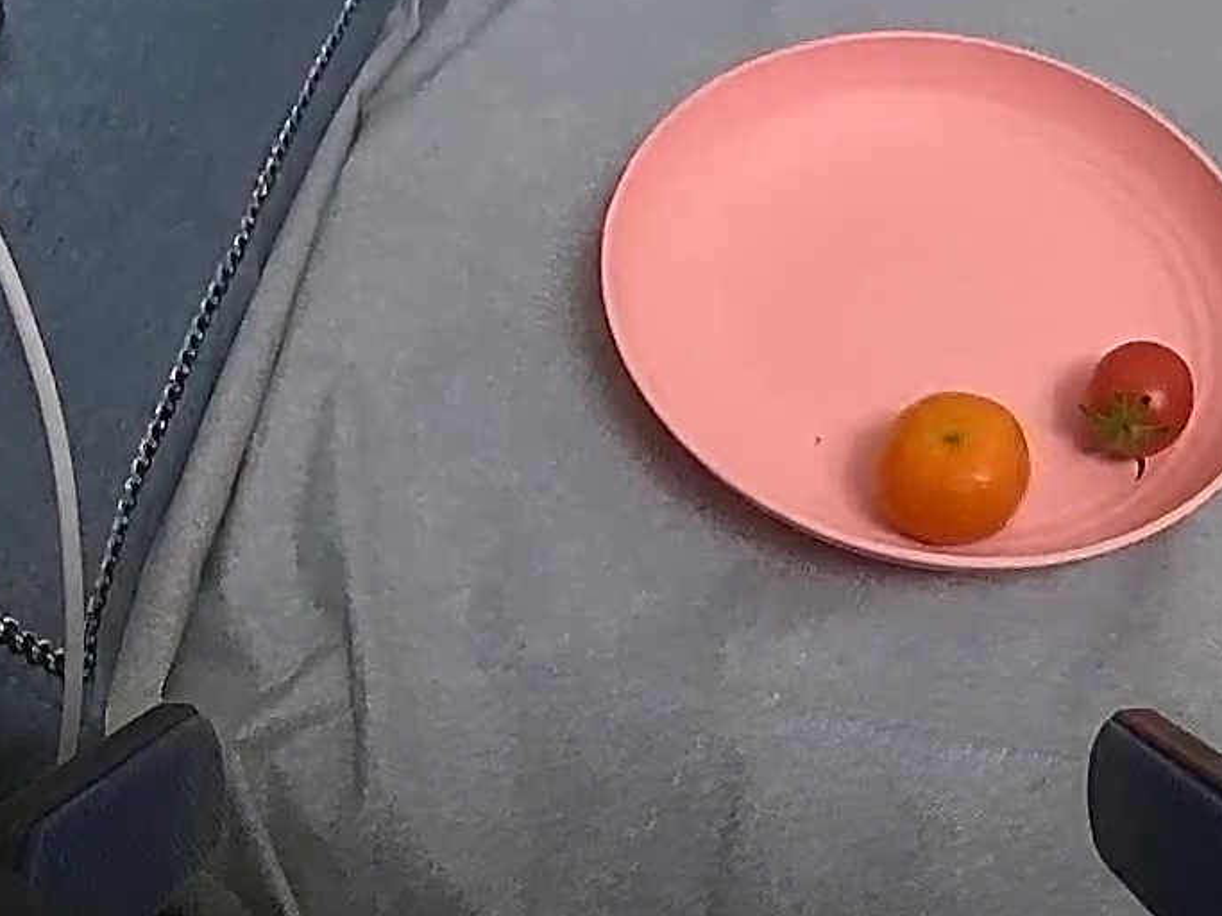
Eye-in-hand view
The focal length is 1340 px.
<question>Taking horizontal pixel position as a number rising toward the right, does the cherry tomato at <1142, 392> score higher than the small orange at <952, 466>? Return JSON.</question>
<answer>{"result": "yes"}</answer>
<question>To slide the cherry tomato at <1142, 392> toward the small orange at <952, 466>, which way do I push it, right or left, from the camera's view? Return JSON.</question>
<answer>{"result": "left"}</answer>
